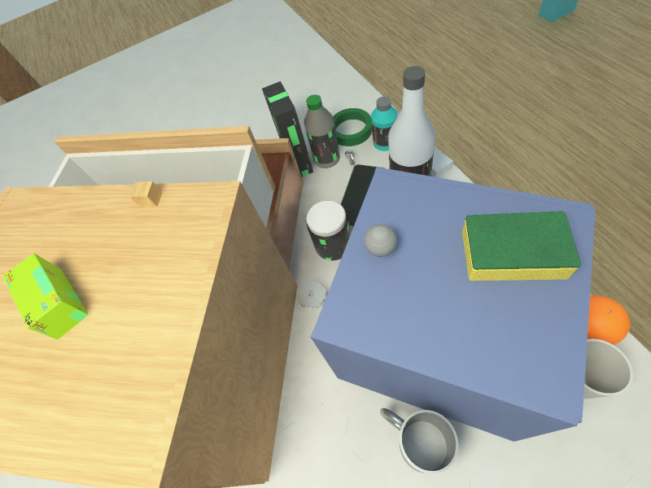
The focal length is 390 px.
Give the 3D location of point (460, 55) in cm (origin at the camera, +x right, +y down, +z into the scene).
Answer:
(82.8, -115.8, 236.7)

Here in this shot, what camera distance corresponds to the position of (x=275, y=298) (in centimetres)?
60.6

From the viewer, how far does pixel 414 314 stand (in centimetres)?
43.5

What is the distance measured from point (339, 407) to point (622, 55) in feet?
8.510

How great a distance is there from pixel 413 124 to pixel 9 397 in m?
0.594

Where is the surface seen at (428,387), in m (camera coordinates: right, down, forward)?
(0.119, 0.166, 0.446)

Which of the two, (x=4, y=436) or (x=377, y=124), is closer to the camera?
(x=4, y=436)

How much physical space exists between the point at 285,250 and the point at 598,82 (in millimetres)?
2239

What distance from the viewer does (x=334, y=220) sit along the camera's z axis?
2.204ft

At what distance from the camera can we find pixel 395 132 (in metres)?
0.615

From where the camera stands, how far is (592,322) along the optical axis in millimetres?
559

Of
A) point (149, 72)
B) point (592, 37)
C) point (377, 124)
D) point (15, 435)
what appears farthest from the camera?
point (592, 37)

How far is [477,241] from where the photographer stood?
0.428m

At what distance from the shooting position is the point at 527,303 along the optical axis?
0.420 metres

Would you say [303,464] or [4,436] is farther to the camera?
[303,464]

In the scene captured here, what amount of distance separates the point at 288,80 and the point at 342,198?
44.6 centimetres

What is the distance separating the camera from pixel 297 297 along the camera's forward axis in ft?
2.376

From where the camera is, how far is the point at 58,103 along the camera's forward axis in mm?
1183

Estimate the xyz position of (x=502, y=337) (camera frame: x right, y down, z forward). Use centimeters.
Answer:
(18.7, 9.9, 40.6)

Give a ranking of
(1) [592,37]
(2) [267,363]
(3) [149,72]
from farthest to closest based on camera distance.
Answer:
1. (1) [592,37]
2. (3) [149,72]
3. (2) [267,363]

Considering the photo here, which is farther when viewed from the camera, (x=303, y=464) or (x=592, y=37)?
(x=592, y=37)

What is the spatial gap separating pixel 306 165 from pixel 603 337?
2.010 ft

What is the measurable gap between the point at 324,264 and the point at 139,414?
450 millimetres
